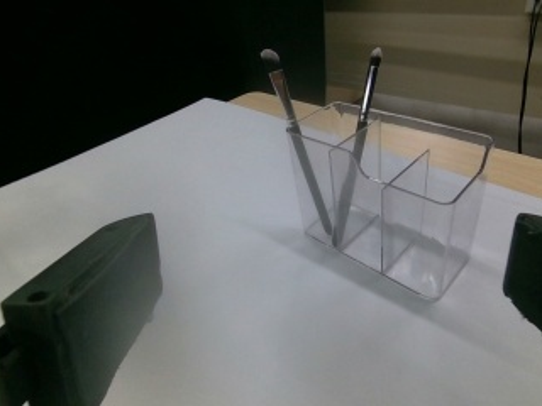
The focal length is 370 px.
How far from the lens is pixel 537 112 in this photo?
1202mm

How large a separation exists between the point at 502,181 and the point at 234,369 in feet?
1.05

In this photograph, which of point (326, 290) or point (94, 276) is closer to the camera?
point (94, 276)

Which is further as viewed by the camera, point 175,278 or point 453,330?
point 175,278

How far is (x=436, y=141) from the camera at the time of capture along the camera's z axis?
241 mm

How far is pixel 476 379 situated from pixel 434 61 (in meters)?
1.40

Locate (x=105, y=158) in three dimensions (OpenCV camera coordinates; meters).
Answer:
(-0.223, -0.061, 0.518)

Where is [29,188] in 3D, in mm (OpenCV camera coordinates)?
(-300, -18, 482)

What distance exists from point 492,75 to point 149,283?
1.48m

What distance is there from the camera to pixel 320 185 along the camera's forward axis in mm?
268

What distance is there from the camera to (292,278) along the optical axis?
0.936 ft

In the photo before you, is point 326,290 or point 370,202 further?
point 326,290

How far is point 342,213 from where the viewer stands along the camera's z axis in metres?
0.27

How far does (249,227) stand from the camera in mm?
345

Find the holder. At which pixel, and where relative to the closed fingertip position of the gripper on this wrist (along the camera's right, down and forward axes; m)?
[398, 210], offset (0.061, -0.002, 0.109)

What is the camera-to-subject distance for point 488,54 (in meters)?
1.20

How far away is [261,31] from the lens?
44.14 inches

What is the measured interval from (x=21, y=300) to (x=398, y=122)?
24.8 centimetres
